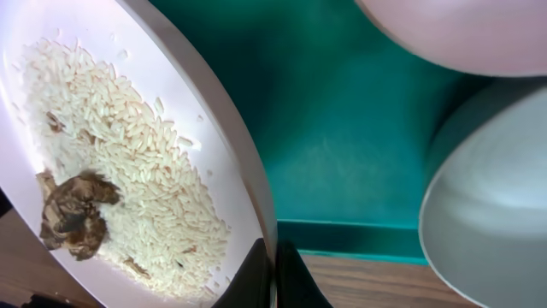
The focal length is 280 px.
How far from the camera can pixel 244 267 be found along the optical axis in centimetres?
7.2

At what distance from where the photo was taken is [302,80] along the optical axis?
0.149m

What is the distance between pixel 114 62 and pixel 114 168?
0.048 metres

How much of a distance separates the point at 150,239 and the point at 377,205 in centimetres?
13.0

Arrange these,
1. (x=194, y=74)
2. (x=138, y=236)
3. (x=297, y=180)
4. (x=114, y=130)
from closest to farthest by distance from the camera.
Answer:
(x=194, y=74), (x=114, y=130), (x=138, y=236), (x=297, y=180)

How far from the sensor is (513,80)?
0.366 ft

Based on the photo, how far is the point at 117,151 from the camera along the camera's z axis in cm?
11.6

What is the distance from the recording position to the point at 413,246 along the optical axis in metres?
0.172

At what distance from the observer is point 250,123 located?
0.558 ft

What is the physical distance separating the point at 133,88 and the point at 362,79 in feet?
0.342

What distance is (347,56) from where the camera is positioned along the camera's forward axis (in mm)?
136

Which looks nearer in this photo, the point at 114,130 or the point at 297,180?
the point at 114,130

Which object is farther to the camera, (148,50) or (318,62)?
(318,62)

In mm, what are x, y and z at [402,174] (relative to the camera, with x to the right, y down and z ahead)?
(74, 12, 158)

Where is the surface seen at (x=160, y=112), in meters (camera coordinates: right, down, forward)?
(-0.041, -0.015, 0.100)

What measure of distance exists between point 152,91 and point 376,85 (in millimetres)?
104

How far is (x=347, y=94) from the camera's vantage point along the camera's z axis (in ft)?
0.477

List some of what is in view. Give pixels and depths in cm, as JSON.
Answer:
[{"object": "teal tray", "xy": [342, 154], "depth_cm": 16.3}, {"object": "plate", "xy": [202, 128], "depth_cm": 9.4}]
